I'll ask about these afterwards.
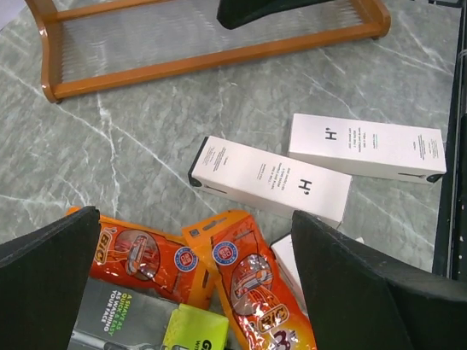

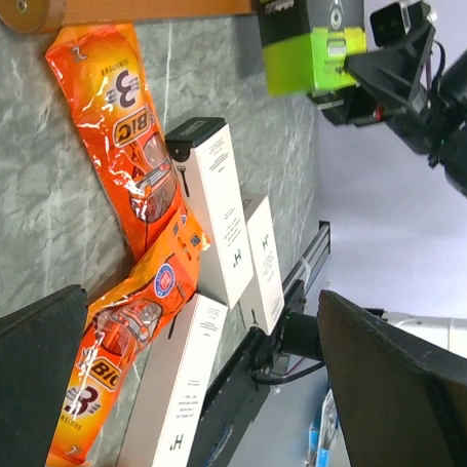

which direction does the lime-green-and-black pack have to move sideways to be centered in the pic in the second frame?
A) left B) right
A

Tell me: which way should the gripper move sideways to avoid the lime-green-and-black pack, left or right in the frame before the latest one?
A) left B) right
B

